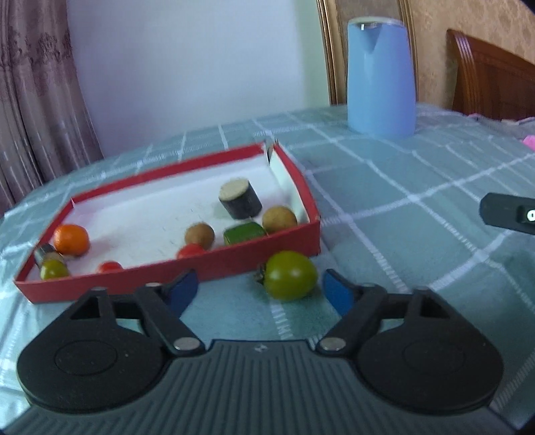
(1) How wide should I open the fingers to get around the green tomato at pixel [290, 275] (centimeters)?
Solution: Roughly 3.4 cm
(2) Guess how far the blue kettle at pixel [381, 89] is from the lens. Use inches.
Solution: Roughly 14.4 in
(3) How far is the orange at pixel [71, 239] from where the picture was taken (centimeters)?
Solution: Roughly 20.9 cm
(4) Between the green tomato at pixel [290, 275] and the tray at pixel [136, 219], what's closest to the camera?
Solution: The green tomato
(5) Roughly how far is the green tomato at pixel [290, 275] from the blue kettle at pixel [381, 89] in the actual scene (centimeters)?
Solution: Roughly 39.1 cm
